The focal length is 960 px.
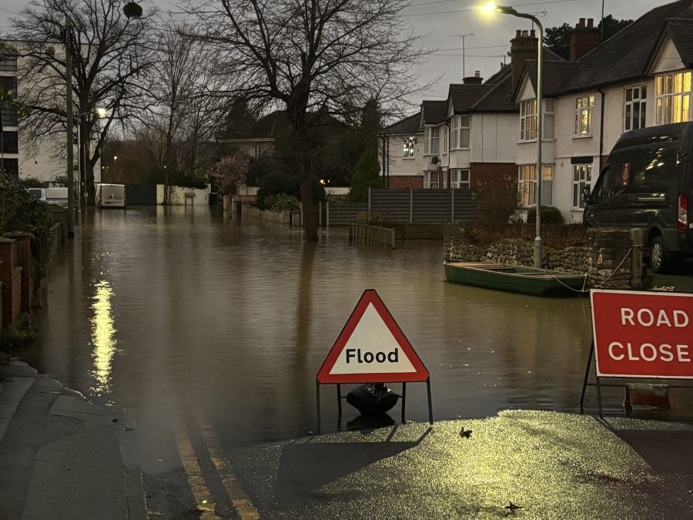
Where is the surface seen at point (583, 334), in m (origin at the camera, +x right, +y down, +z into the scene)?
(3.56, 1.12, 14.46)

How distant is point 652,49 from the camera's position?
33253 millimetres

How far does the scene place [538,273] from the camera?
66.7ft

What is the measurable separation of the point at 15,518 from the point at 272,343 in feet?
25.2

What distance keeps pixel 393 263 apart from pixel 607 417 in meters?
19.4

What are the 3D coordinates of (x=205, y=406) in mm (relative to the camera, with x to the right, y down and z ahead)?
(-1382, 1439, 9457)

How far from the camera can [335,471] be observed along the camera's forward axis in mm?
7160

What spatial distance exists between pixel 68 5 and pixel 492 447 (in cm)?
6071

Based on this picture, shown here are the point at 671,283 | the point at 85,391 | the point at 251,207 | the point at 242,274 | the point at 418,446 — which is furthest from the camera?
the point at 251,207

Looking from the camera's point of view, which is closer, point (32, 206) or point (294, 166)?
point (32, 206)

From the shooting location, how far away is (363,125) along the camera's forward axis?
37346 mm

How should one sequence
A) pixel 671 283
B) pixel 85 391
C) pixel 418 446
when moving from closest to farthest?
1. pixel 418 446
2. pixel 85 391
3. pixel 671 283

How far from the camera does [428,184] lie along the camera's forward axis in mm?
66644

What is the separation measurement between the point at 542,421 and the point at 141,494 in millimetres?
3884

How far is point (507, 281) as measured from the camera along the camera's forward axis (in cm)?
1993

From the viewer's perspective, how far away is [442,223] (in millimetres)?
42826

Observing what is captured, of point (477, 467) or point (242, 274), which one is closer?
point (477, 467)

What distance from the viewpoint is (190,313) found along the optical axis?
16476mm

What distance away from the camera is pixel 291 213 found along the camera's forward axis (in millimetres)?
51928

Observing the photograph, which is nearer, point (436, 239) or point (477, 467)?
point (477, 467)

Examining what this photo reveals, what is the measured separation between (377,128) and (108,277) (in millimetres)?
17284

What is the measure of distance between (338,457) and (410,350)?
1.71 m

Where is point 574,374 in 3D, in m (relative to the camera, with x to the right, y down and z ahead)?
(2.67, 1.34, 11.26)
